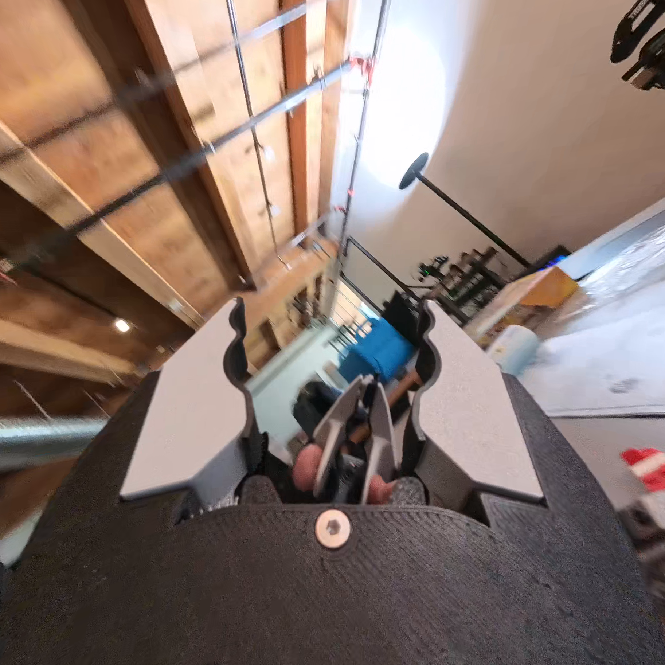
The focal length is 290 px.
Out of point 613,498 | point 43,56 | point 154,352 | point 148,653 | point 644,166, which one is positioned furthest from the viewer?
point 154,352

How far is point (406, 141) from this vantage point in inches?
119.12

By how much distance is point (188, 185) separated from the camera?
118.95 inches

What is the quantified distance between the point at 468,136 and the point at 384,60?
102.6 cm

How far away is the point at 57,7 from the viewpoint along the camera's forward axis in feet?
5.166

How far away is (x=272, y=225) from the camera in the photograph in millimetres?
4564

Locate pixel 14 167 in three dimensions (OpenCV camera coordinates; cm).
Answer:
(-186.1, -97.3, 170.5)

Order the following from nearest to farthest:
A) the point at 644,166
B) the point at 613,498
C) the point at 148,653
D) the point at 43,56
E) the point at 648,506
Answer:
the point at 148,653
the point at 648,506
the point at 613,498
the point at 43,56
the point at 644,166

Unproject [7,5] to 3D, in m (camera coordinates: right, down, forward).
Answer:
(-1.650, -1.659, 1.459)

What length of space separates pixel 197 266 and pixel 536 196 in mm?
3947

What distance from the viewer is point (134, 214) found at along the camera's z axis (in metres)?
2.806

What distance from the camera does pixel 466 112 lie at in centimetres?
245.0

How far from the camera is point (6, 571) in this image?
1.162 feet

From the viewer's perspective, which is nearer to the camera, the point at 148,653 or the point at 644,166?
the point at 148,653

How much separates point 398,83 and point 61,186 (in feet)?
9.325

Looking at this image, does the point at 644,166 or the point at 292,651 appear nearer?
the point at 292,651

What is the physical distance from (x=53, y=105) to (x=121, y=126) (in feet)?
1.349

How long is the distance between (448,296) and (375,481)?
2936mm

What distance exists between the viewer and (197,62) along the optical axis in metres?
1.751

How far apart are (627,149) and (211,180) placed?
3.326m

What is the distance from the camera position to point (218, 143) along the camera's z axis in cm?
226.3

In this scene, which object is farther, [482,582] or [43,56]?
[43,56]

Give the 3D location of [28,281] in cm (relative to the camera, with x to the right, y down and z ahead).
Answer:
(-266.1, -45.4, 256.5)
